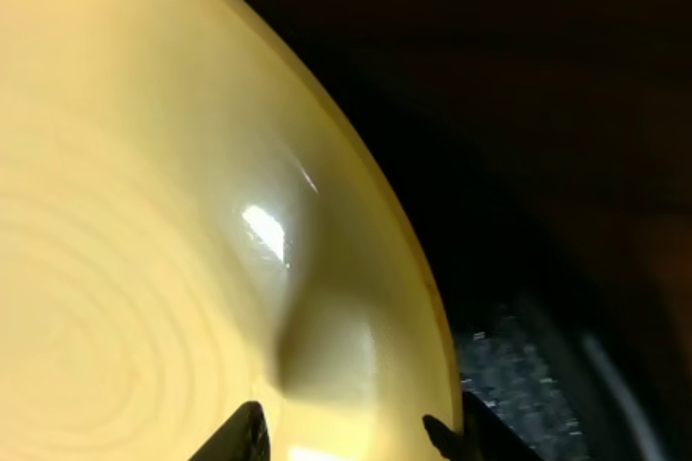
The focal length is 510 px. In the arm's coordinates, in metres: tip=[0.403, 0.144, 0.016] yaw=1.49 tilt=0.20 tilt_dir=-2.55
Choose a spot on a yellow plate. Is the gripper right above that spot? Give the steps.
Yellow plate: pixel (162, 266)
Where the gripper would land: (348, 413)
Offset right in the picture ≈ -0.037 m
Offset up in the picture ≈ 0.028 m
Picture right, in the arm's axes = (cos(yaw), sin(yaw)) = (cos(1.49), sin(1.49)) = (0.081, 0.997)
Picture up, in the arm's axes = (-sin(yaw), cos(yaw)) = (-0.997, 0.081)
Move = offset right × picture right + offset up × picture up = -0.037 × (0.081, 0.997) + 0.028 × (-0.997, 0.081) = (-0.031, -0.035) m
New position = tip + move = (0.403, 0.144) + (-0.031, -0.035) = (0.372, 0.109) m
Distance to move = √((-0.031)² + (-0.035)²) = 0.047 m
Lined up (within 0.02 m)? 0.047 ≥ 0.02, so no
